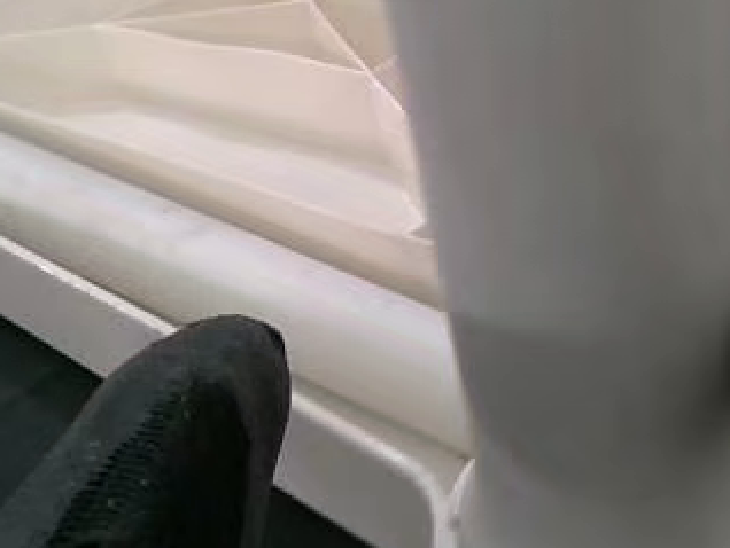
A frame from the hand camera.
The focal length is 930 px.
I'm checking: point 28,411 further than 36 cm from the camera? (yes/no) No
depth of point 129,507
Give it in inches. Roughly 2.6 in
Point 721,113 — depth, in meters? Roughly 0.080 m
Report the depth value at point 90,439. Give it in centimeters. Roughly 7.3 cm
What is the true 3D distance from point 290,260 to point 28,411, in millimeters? Roughly 89 mm
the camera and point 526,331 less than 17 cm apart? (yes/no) Yes
